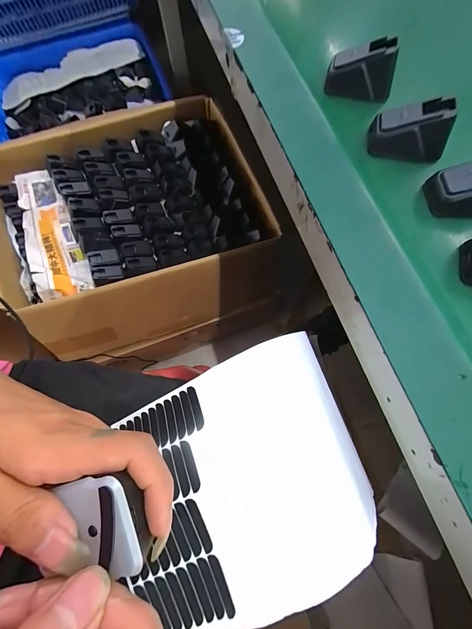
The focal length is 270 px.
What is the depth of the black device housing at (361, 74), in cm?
28.1
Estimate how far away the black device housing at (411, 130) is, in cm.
25.7
